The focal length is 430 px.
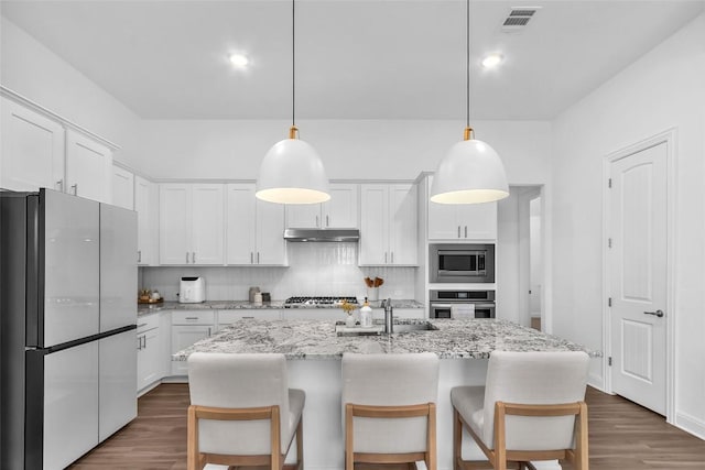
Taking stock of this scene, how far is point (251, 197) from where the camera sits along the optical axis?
4.89 m

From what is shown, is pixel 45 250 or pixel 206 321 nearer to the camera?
pixel 45 250

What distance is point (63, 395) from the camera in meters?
2.57

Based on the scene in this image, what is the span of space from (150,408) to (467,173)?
339cm

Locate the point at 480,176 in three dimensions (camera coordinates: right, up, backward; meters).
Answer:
(0.66, 0.30, -2.17)

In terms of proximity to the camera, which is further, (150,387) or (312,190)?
(150,387)

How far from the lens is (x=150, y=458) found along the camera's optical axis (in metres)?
2.81

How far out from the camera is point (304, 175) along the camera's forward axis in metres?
2.16

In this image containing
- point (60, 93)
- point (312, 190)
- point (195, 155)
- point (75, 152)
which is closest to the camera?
point (312, 190)

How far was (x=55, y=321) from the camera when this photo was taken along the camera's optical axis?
8.23 ft

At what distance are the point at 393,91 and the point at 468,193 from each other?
2034 millimetres

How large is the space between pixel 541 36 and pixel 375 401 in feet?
9.48

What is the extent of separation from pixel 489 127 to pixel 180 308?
414 cm

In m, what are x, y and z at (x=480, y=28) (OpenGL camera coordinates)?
(0.93, 1.50, -3.07)

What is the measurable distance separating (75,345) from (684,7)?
4576 mm

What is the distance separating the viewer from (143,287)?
5.11 meters

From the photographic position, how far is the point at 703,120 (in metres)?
3.04

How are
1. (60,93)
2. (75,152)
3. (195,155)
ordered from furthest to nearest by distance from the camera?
(195,155), (60,93), (75,152)

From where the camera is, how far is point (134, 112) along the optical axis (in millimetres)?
4879

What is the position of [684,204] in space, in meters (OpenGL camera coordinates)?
(2.50, 0.23, -3.19)

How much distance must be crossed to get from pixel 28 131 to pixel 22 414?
164 cm

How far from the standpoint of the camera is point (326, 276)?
5.19 meters

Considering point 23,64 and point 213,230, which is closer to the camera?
point 23,64
